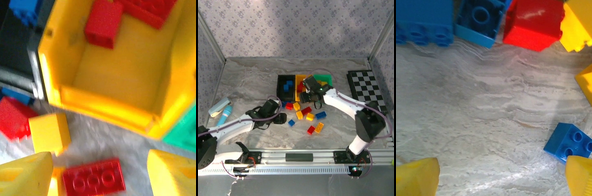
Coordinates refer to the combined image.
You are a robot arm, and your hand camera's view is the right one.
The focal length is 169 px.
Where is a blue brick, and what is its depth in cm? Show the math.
Pixel: (570, 142)
Edge pixels: (561, 160), (580, 130)
Size in the image = √((580 - 561)² + (160 - 130)²) = 36 px
True size ≈ 3.1 cm
Distance = focal length · true size / size in the image = 169 · 3.1 / 36 = 14.6 cm
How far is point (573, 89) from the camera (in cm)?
17.0
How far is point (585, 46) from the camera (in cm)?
17.5
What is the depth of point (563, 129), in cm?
15.1
